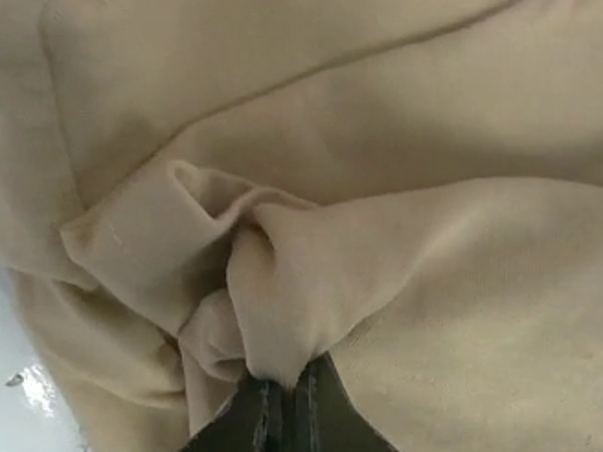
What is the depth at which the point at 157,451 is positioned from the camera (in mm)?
175

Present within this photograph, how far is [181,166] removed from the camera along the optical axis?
14.0 cm

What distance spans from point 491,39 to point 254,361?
9.2 cm

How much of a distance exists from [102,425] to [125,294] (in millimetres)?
47

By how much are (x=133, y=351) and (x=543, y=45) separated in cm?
11.6

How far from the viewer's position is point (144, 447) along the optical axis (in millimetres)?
174

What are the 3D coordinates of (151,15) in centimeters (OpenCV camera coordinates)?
(-2.8, -3.9, 13.7)

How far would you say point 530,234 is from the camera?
6.09 inches

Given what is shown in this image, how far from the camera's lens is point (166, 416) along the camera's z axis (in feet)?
0.555

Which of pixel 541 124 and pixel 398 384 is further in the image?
pixel 541 124

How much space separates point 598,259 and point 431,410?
5.0 cm

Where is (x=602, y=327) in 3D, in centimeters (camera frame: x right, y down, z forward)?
(6.7, 2.3, 15.9)

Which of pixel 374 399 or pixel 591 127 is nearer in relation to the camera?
pixel 374 399

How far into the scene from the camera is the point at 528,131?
177 mm

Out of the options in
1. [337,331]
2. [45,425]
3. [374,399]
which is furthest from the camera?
[45,425]

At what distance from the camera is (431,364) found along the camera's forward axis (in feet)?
0.497

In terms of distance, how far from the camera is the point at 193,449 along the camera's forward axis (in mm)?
91
